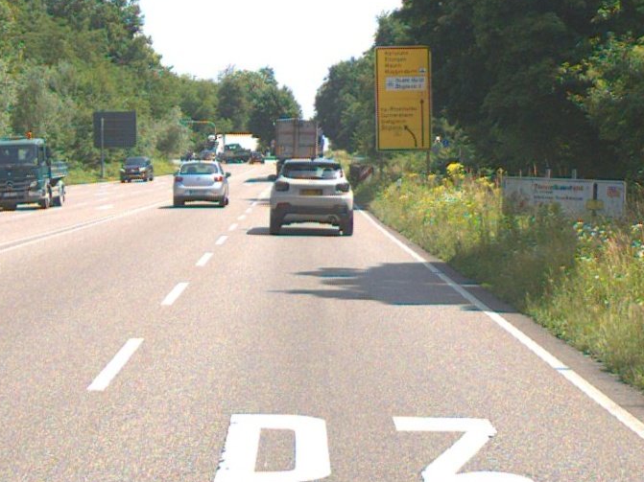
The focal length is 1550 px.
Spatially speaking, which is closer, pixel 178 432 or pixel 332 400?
pixel 178 432

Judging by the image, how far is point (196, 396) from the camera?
10036 millimetres

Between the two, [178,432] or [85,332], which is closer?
[178,432]

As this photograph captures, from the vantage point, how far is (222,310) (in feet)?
50.5

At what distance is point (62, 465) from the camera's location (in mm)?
7858

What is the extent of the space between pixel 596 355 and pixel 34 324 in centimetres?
505

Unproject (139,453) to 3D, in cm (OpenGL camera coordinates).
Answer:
(-95, -105, -814)

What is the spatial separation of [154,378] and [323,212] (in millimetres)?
20688

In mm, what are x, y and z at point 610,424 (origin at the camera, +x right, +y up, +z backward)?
(1716, -1036, -9257)

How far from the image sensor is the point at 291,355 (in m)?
12.2

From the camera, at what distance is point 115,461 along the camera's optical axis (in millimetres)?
7994

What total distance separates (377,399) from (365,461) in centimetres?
194

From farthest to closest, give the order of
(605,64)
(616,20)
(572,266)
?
(616,20)
(605,64)
(572,266)

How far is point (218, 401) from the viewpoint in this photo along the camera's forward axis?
1000cm

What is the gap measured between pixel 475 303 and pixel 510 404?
6.79 m

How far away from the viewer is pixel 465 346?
42.5ft

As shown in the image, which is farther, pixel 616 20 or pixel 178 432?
pixel 616 20

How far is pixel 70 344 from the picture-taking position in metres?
12.6

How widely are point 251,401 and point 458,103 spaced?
47.2 meters

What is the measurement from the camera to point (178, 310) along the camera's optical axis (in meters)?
15.4

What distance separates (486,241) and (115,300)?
812 cm

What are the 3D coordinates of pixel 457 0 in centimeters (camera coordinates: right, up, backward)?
(479, 810, -5431)

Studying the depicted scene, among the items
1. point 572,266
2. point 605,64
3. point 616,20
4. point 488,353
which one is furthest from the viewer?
point 616,20
